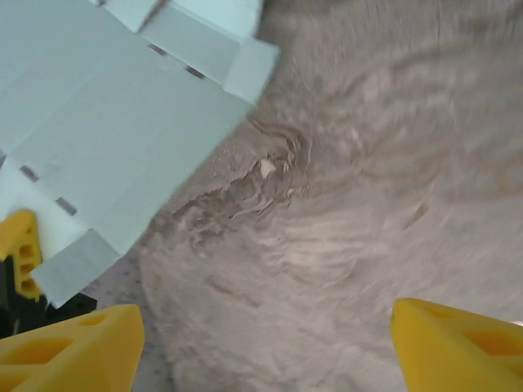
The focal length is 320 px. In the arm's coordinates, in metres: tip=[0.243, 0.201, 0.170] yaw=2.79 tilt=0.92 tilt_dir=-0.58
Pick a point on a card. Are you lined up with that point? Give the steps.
Card: pixel (123, 123)
Going straight down, the gripper lands at: (472, 211)
Error right in the image ≈ -0.199 m
Error up in the image ≈ 0.053 m
Image right, in the arm's axes = (cos(yaw), sin(yaw)) = (cos(2.79), sin(2.79)) = (-0.939, 0.344)
Image up, in the arm's axes = (-sin(yaw), cos(yaw)) = (-0.344, -0.939)
Move = error right × image right + error up × image up = -0.199 × (-0.939, 0.344) + 0.053 × (-0.344, -0.939) = (0.169, -0.118) m
Goal = tip + move = (0.243, 0.201) + (0.169, -0.118) = (0.412, 0.083) m
Length of the move = √(0.169² + (-0.118)²) = 0.206 m
Lined up (within 0.02 m)? 0.206 ≥ 0.02, so no
